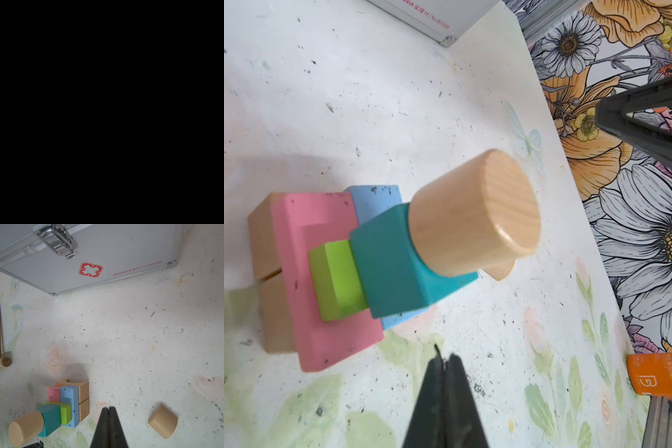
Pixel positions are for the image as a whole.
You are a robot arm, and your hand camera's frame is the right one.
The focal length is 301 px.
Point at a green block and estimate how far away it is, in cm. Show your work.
Location: (336, 281)
Opposite edges: (314, 287), (358, 273)
Apparent span = √((358 - 314)² + (287 - 273)²) = 46 px
Real span ≈ 1.6 cm
Depth = focal length × real span / apparent span = 301 × 1.6 / 46 = 10.5 cm
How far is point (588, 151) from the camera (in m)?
0.631
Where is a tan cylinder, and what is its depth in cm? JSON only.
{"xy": [474, 213], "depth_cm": 7.5}
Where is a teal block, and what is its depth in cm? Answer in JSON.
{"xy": [399, 262], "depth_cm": 9.3}
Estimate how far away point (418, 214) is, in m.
0.088
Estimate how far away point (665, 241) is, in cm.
55.6
